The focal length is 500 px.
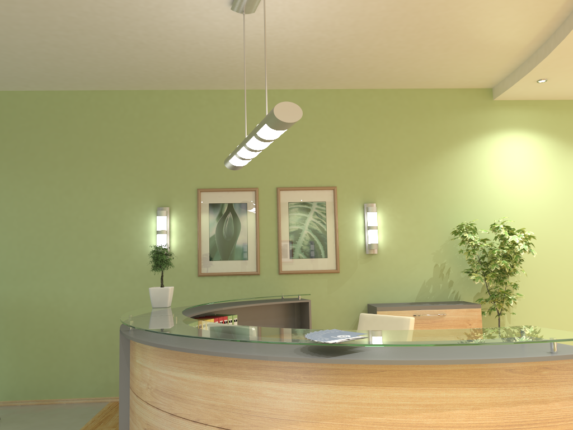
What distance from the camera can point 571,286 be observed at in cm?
581

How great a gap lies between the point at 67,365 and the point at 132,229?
1637 mm

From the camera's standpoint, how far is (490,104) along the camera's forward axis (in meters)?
5.98

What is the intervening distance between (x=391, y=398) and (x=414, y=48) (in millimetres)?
3803

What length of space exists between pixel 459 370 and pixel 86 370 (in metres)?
4.65

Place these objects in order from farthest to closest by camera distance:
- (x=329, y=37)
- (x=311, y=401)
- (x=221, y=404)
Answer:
(x=329, y=37) > (x=221, y=404) > (x=311, y=401)

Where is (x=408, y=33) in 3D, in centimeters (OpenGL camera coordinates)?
(111, 164, -451)

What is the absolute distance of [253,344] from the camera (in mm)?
2355

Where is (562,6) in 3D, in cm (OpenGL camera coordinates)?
(227, 171, -409)

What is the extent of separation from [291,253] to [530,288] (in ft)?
9.27

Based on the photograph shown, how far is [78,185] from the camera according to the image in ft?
18.4

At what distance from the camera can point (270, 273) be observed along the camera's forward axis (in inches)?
222

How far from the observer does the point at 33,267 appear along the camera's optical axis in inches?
217

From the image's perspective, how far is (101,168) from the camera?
5656mm

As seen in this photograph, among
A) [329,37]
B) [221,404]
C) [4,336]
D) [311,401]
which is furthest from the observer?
[4,336]

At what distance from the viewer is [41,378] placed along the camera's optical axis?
5.40 m

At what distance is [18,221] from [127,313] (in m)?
2.90

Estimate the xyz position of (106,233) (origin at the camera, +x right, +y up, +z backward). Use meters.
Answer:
(-2.03, -0.20, -5.59)

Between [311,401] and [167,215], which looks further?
[167,215]

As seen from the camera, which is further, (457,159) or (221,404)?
(457,159)

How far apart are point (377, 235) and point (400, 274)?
0.52 metres

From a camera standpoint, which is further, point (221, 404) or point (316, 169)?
point (316, 169)

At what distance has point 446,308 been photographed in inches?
206
